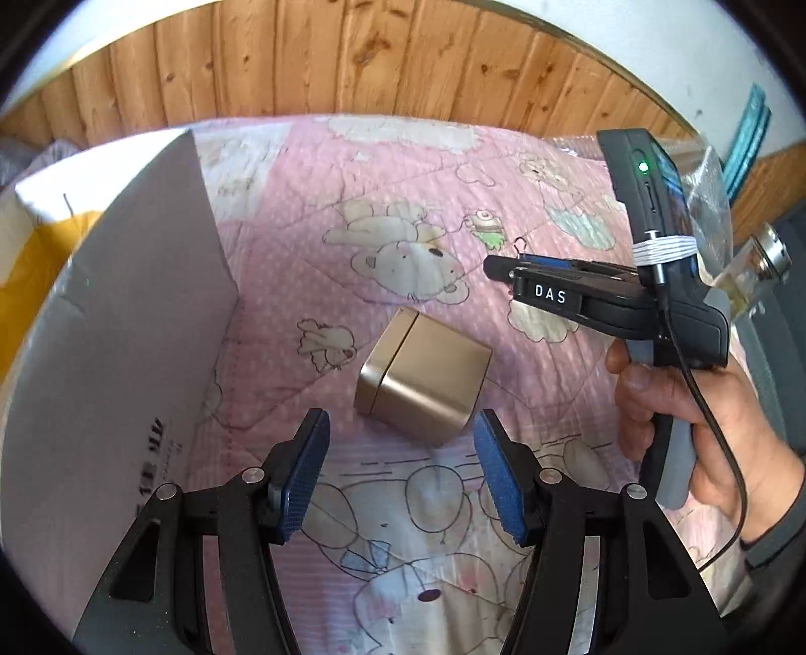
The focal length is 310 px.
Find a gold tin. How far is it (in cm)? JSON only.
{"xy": [421, 378], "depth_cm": 13.4}
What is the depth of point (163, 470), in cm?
10.0
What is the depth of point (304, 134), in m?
0.32
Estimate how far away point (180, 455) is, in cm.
11.8
